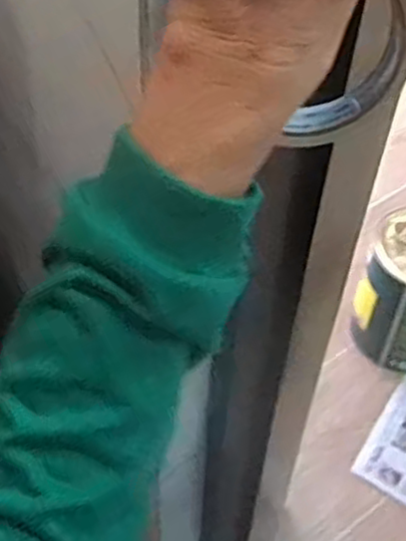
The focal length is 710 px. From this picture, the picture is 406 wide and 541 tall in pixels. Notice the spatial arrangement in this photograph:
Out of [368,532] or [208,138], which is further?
[368,532]

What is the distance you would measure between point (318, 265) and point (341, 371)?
0.670 meters

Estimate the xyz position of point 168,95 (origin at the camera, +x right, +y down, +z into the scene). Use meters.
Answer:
(-0.012, -0.059, 0.237)

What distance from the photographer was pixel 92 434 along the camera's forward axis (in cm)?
25.9

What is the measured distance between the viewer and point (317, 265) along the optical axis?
0.497m

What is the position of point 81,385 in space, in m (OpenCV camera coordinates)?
(-0.043, 0.040, 0.254)

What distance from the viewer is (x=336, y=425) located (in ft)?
3.549

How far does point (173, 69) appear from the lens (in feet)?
0.772

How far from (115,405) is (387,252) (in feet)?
2.790

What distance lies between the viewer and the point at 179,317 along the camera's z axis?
24.8cm

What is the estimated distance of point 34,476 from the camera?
0.257 m

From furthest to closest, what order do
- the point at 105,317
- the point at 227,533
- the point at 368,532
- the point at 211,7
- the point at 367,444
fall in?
the point at 367,444 > the point at 368,532 > the point at 227,533 > the point at 105,317 > the point at 211,7

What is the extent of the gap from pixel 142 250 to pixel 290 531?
82.8 centimetres

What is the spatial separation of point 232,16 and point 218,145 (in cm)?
4.1

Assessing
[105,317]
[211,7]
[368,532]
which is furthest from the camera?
[368,532]

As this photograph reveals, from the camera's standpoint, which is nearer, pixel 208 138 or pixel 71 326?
pixel 208 138

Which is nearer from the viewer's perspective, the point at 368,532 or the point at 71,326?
the point at 71,326

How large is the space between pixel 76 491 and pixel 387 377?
0.935 m

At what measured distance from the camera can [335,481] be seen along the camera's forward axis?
3.356 ft

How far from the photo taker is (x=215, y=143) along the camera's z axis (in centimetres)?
23.0

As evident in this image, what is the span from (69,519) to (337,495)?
80.8 centimetres

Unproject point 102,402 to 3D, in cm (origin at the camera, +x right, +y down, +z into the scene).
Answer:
(-3.6, 4.7, 25.7)

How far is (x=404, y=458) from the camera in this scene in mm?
1052
